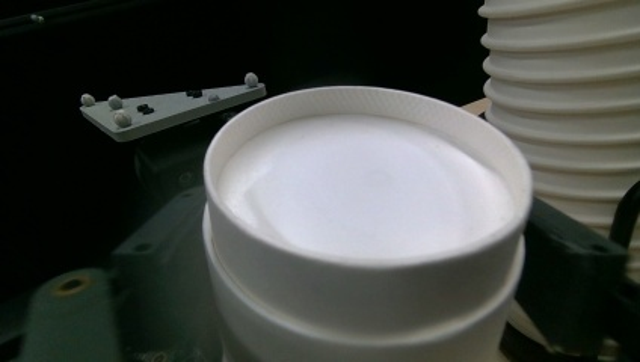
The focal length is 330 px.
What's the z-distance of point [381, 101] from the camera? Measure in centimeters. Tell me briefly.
Seen from the camera, point [381, 101] lies at a depth of 8.6 centimetres.
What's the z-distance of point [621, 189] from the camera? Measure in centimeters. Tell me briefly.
Seen from the camera, point [621, 189] lies at a depth of 12.6 centimetres.
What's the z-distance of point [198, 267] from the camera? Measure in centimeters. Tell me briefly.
Seen from the camera, point [198, 267] lies at a depth of 7.3 centimetres.
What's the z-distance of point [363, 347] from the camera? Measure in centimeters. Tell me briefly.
Seen from the camera, point [363, 347] lies at a depth of 5.2 centimetres.
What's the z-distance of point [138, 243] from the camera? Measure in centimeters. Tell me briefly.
Seen from the camera, point [138, 243] lies at a depth of 6.5 centimetres.
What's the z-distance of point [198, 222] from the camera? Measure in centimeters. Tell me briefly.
Seen from the camera, point [198, 222] lies at a depth of 7.5 centimetres.
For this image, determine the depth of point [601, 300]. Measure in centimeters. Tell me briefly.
From the lens, point [601, 300] is about 6.2 centimetres away.
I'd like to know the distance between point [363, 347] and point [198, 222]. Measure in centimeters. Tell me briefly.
The distance separating point [363, 347] and point [198, 222] is roughly 4.5 centimetres.
